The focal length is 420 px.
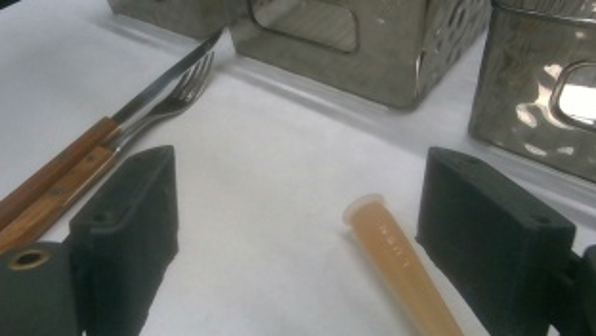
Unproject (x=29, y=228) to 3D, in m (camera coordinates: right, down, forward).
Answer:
(-0.142, 0.032, 0.209)

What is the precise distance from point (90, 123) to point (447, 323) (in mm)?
252

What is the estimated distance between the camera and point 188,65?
0.923 feet

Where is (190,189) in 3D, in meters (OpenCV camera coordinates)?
(-0.061, 0.012, 0.229)

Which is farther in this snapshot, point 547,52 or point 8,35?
point 8,35

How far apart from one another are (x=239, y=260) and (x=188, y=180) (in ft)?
0.207

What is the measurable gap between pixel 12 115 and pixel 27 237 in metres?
0.141

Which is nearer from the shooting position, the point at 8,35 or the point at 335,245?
the point at 335,245

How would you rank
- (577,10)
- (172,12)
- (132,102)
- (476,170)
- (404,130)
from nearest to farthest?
(476,170)
(404,130)
(132,102)
(577,10)
(172,12)

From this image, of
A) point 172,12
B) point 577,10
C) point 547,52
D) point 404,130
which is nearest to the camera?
point 547,52

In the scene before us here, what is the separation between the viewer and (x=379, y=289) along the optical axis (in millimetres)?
181

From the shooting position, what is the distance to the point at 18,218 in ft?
0.703

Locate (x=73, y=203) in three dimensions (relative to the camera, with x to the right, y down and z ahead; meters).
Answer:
(-0.127, 0.020, 0.226)

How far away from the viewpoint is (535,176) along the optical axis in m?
0.211

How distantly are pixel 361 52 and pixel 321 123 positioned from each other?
4.8 cm

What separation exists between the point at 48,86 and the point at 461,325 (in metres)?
0.332

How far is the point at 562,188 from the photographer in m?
0.205

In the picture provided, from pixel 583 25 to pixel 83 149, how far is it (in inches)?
9.88

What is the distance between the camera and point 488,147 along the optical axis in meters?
0.226

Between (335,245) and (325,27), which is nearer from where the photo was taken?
(335,245)

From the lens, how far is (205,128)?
0.862 feet

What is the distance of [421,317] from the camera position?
16.3 cm

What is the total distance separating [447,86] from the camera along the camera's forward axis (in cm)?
26.2
